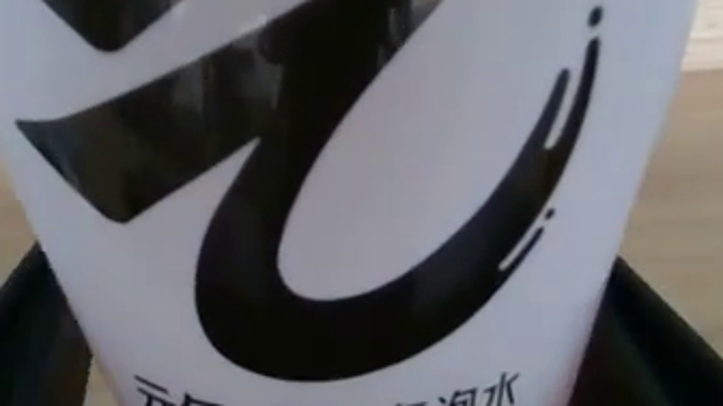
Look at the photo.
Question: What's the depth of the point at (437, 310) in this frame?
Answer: 6.3 cm

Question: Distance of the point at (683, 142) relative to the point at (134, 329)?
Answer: 33.3 cm

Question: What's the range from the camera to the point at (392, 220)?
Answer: 5.7 cm

